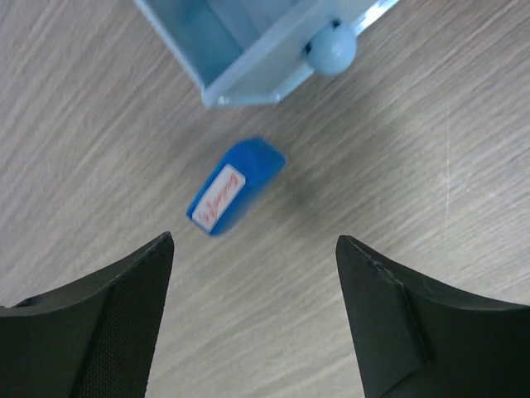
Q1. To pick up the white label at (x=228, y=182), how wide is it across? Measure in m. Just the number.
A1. 0.011

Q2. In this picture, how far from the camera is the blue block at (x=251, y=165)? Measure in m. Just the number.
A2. 0.132

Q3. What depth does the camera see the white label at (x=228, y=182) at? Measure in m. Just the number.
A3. 0.128

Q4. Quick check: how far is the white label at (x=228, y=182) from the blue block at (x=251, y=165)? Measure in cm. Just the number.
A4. 1.2

